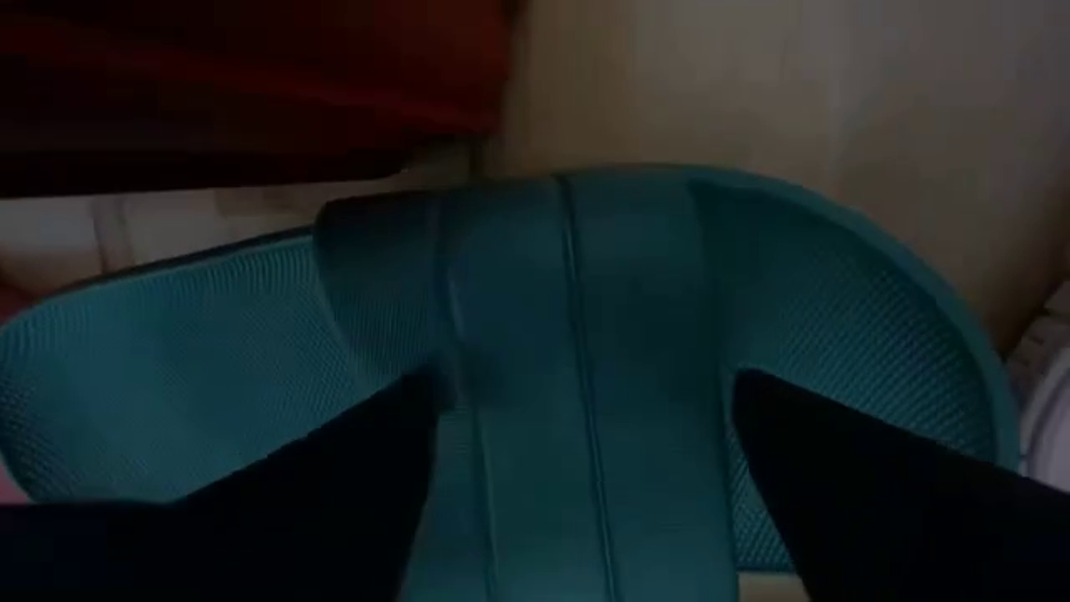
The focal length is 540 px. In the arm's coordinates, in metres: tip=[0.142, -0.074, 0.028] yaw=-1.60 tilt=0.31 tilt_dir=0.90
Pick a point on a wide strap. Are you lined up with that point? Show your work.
Wide strap: at (569, 285)
Spot straight below the gripper: (593, 390)
Error right in the picture ≈ -0.005 m
Error up in the picture ≈ 0.023 m
Picture right, in the arm's axes = (cos(yaw), sin(yaw)) = (cos(-1.60), sin(-1.60)) = (-0.029, -1.000)
Picture up, in the arm's axes = (-sin(yaw), cos(yaw)) = (1.000, -0.029)
Move = error right * picture right + error up * picture up = -0.005 * (-0.029, -1.000) + 0.023 * (1.000, -0.029) = (0.023, 0.004) m
Target = tip + move = (0.142, -0.074) + (0.023, 0.004) = (0.165, -0.070) m
Length of the move = sqrt(0.023^2 + 0.004^2) = 0.023 m
Lined up (within 0.02 m)? 0.023 >= 0.02, so no
